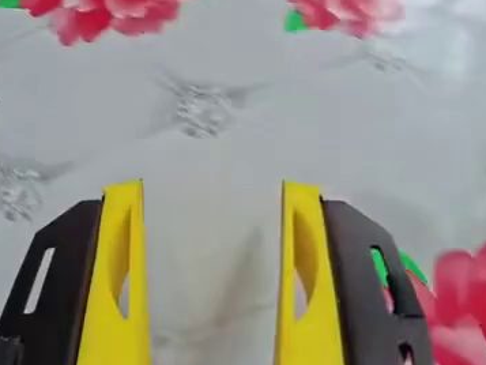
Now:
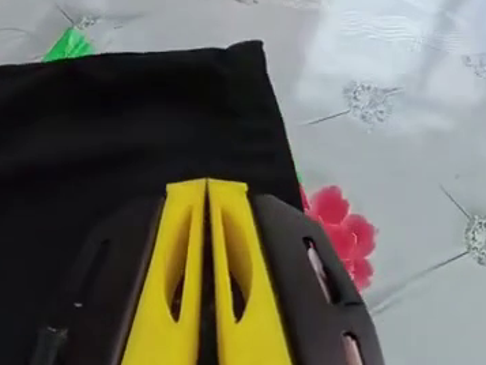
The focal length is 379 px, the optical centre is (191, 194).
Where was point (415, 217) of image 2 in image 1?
out of view
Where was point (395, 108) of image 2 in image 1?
out of view
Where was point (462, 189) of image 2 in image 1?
out of view
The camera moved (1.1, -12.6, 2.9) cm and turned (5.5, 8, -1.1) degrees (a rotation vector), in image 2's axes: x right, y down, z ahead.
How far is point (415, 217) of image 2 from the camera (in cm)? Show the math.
In image 1: out of view, so can't triangulate
Depth by eye ≈ 20.1 cm
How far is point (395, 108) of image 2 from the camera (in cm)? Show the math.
In image 1: out of view, so can't triangulate
Depth by eye ≈ 22.0 cm
